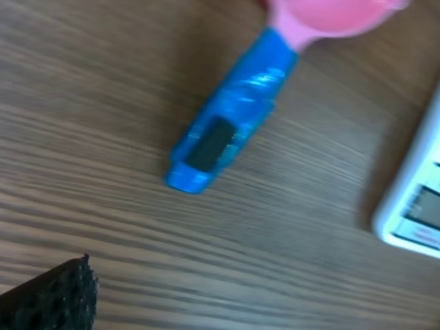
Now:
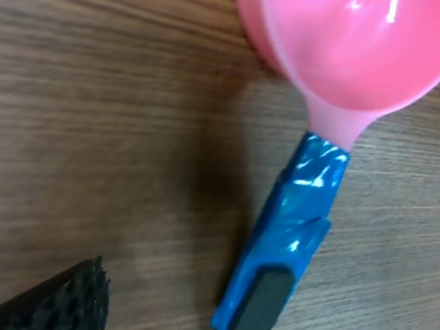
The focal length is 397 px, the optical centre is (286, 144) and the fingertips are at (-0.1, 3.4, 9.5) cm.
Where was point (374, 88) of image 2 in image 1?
[325, 18]
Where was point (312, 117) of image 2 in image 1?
[278, 17]
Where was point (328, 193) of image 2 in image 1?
[277, 80]
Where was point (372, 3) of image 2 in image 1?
out of view
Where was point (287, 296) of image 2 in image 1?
[227, 153]
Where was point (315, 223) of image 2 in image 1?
[262, 102]
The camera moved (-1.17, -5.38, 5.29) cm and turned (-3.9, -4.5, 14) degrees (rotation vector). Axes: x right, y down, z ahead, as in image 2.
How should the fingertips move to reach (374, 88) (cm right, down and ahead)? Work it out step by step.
In image 1: (325, 18)
Lens distortion: small
With the camera's turn undone = (325, 18) rotated by (3.9, 4.5, -14) degrees = (322, -23)
Disparity in y = -23 - 88 = -111 px
Pixels from centre = -23 - 144 = -167 px
Depth = (focal length * move down - pixels from centre * move ahead) / disparity = (397 * (-5.38) - (-167) * 5.29) / (-111) = (-2135.86 - (-883.43)) / (-111) = -1252.43 / (-111) = 11.3 cm
Right of the camera = (x - centre x) * depth / focal length = (374 - 286) * 11.3 / 397 = 2.5 cm
Down from the camera = (y - centre y) * depth / focal length = (88 - 144) * 11.3 / 397 = -1.6 cm
Offset = (right, down, depth) - fingertips = (2.5, -1.6, 11.3) - (-0.1, 3.4, 9.5) = (2.6, -5.0, 1.8) cm
Between the fingers? no
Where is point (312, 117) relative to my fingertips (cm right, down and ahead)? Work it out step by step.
In image 1: (278, 17)
Lens distortion: small
With the camera's turn undone = (278, 17) rotated by (3.9, 4.5, -14) degrees = (275, -11)
Disparity in y = -11 - 117 = -128 px
Pixels from centre = -11 - 144 = -155 px
Depth = (focal length * move down - pixels from centre * move ahead) / disparity = (397 * (-5.38) - (-155) * 5.29) / (-128) = (-2135.86 - (-819.95)) / (-128) = -1315.91 / (-128) = 10.3 cm
Right of the camera = (x - centre x) * depth / focal length = (312 - 286) * 10.3 / 397 = 0.7 cm
Down from the camera = (y - centre y) * depth / focal length = (117 - 144) * 10.3 / 397 = -0.7 cm
Offset = (right, down, depth) - fingertips = (0.7, -0.7, 10.3) - (-0.1, 3.4, 9.5) = (0.8, -4.1, 0.8) cm
Between the fingers? no
